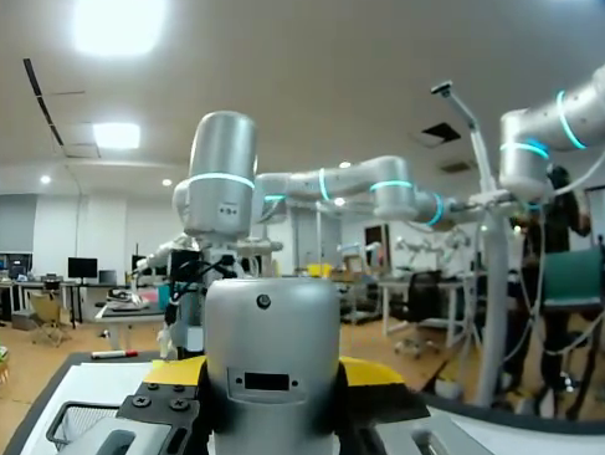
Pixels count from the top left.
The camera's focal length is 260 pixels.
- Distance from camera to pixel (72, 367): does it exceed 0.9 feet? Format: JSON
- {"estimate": true}
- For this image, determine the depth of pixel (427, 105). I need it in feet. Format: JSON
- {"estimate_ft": 7.8}
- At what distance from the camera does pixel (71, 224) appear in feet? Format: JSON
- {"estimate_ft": 11.3}
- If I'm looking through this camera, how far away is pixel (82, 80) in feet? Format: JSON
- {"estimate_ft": 4.8}
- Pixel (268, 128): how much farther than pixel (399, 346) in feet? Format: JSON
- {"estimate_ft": 1.4}
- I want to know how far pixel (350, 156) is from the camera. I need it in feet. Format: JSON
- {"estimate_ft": 12.4}
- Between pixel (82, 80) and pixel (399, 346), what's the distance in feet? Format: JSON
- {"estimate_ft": 13.7}
